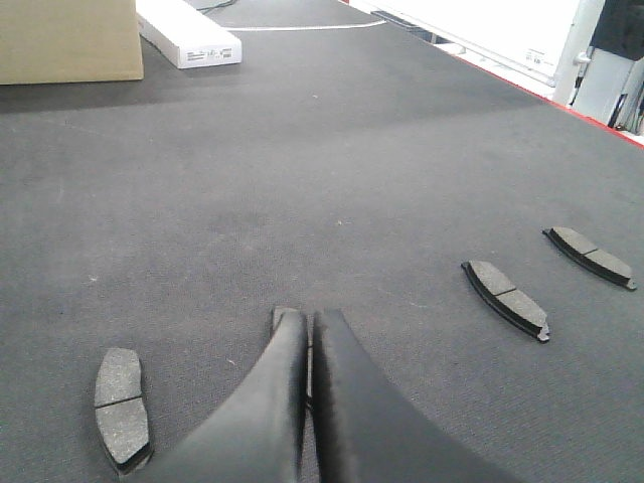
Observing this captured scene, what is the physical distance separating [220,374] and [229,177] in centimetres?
32.4

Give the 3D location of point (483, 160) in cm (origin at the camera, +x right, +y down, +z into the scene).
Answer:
(26.9, -9.3, 77.8)

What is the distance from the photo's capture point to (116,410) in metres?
0.359

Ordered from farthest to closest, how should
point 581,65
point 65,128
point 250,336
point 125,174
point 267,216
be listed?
point 581,65 > point 65,128 > point 125,174 > point 267,216 > point 250,336

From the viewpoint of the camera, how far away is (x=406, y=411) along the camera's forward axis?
8.1 centimetres

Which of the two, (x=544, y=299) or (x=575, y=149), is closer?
(x=544, y=299)

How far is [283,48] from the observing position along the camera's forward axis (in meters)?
1.188

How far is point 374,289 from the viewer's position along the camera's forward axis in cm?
50.8

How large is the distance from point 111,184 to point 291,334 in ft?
1.899

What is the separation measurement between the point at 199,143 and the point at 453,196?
376mm

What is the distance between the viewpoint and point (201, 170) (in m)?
0.679

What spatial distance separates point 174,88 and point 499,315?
70.1 centimetres

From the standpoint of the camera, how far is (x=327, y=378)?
9.2cm

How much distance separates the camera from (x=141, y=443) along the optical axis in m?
0.341

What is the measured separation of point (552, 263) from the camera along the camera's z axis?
57.0 centimetres

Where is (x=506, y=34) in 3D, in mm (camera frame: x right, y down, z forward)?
(446, -423, 1141)

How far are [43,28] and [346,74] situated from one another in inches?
22.48

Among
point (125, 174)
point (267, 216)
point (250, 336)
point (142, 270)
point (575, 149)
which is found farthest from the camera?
point (575, 149)

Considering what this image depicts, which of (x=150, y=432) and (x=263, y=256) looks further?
(x=263, y=256)

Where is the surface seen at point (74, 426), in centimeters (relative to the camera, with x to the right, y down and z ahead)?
(-17.0, 14.9, 36.2)

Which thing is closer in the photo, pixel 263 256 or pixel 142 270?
pixel 142 270

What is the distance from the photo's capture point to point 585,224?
2.116 feet

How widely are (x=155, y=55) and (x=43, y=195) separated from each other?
1.859 feet
